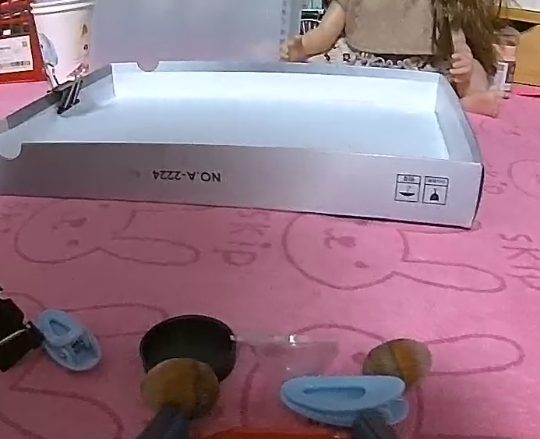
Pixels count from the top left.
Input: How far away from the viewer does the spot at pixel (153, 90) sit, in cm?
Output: 51.1
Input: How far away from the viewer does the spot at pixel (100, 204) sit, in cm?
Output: 31.1
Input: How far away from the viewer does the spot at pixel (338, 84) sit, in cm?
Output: 48.2
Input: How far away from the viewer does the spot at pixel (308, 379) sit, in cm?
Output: 17.8
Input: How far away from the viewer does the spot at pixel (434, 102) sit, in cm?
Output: 47.2
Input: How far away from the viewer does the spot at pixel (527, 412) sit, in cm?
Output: 17.3
